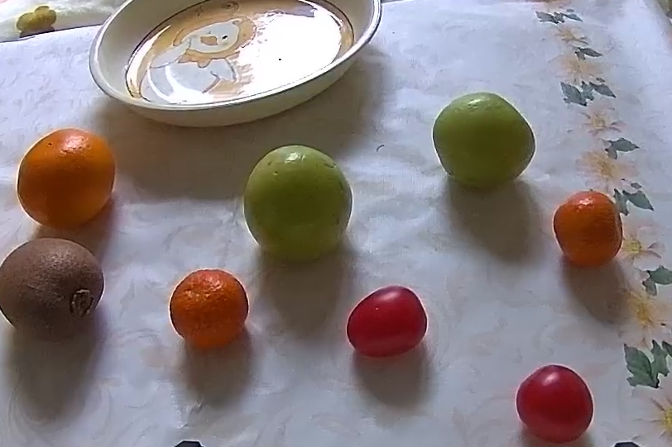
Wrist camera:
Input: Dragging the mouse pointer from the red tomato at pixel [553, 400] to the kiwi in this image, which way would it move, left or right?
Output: left
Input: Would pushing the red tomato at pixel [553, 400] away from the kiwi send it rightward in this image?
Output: yes
